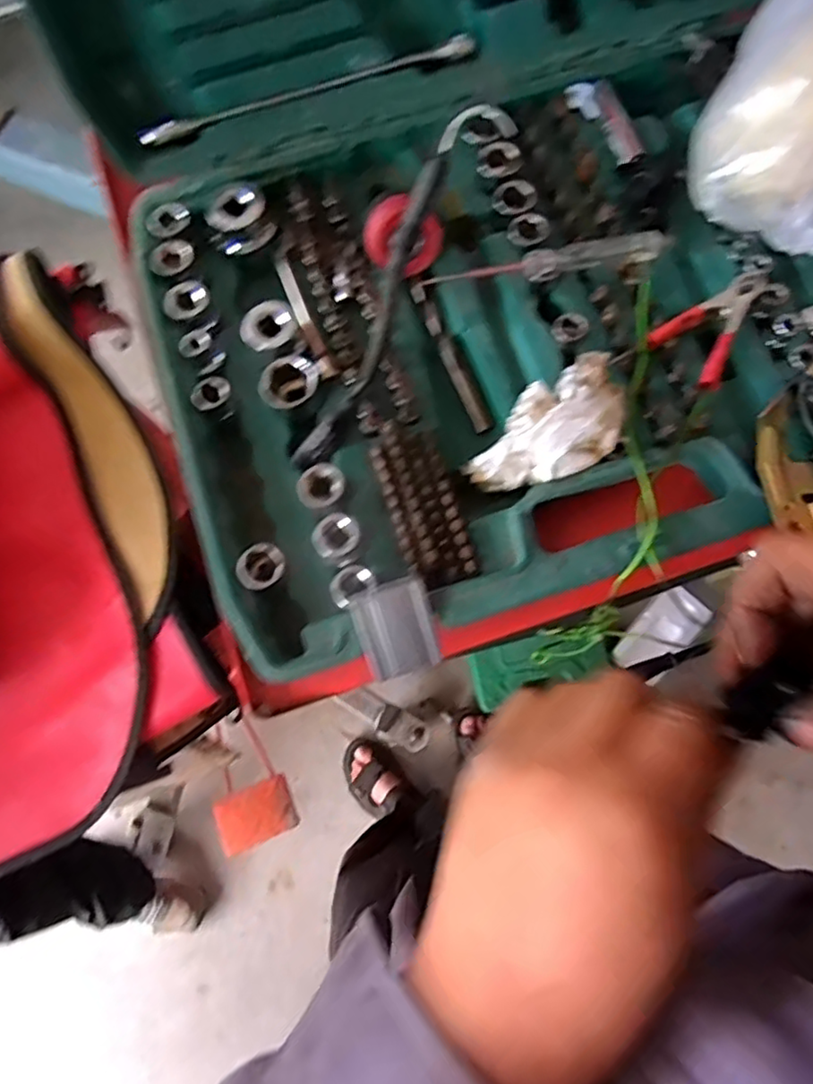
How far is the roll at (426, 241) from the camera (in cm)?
37.1
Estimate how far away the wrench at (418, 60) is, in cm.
39.9
